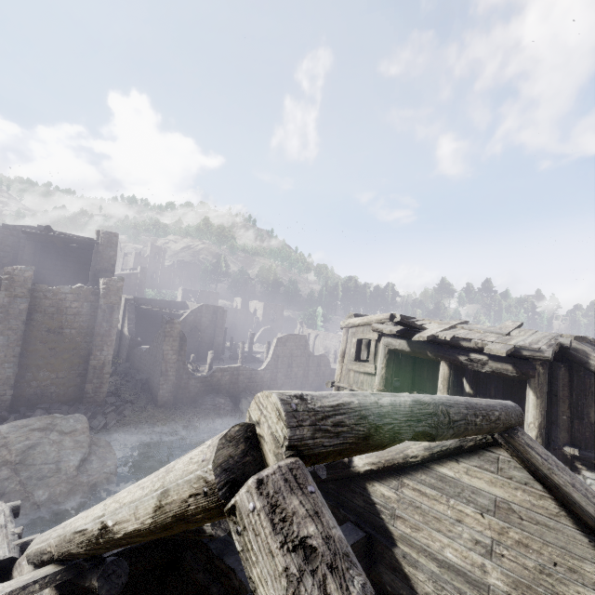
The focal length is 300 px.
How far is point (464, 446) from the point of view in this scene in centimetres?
486

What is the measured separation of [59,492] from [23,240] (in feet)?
73.1

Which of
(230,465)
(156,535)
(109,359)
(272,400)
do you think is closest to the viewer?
(230,465)

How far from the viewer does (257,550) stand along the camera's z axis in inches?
50.6

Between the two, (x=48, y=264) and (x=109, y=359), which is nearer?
(x=109, y=359)

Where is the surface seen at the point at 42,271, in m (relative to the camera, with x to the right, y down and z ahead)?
(-22.60, -2.26, 26.34)

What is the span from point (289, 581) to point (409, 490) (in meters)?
5.24

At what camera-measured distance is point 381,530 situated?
5.53 m

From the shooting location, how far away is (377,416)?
7.29ft

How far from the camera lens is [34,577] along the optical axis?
308 cm

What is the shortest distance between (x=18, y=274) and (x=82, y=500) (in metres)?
13.7

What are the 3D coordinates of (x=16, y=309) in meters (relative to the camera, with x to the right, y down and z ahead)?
(-17.22, 0.71, 18.22)

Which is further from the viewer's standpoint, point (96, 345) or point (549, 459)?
point (96, 345)

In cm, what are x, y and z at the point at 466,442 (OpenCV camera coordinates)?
(273, 234, 482)

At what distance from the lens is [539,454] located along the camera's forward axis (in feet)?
14.0

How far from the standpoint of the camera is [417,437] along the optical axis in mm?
2799

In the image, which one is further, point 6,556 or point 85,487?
point 85,487

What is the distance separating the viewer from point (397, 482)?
554cm

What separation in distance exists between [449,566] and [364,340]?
9410 millimetres

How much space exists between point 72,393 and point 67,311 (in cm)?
563

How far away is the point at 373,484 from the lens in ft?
19.1

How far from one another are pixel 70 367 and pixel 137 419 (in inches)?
230

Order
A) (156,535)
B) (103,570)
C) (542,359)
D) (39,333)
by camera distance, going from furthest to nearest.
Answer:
(39,333)
(542,359)
(103,570)
(156,535)
